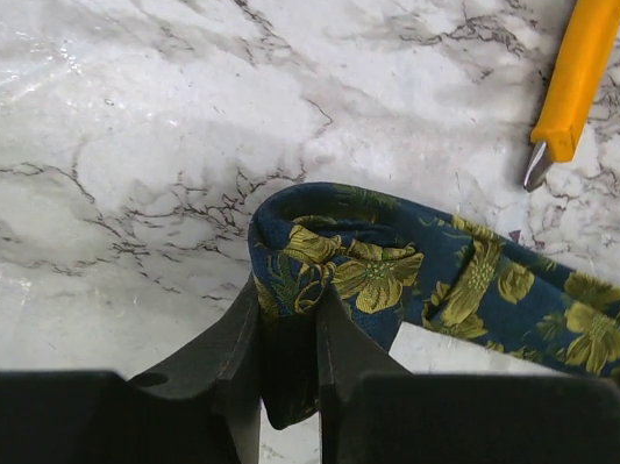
<question>How far is pixel (97, 99) to pixel (549, 218) in cm? No need to be exact.</question>
<answer>23 centimetres</answer>
<question>which one is more distant pixel (97, 99) or pixel (585, 64)</question>
<answer>Pixel (585, 64)</answer>
<question>distance from camera to pixel (313, 100) in cm? No need to be exact.</question>
<answer>20 centimetres</answer>
<question>If I'm looking through this camera, how far away is pixel (600, 300) in cm? No need to be exact.</question>
<answer>25 centimetres</answer>
<question>How far is pixel (313, 100) located from pixel (600, 300) in cm? No need to be exact.</question>
<answer>19 centimetres</answer>
<question>Does the gap between the lens and pixel (549, 218) exceed 10 centimetres? (yes/no)</question>
<answer>Yes</answer>
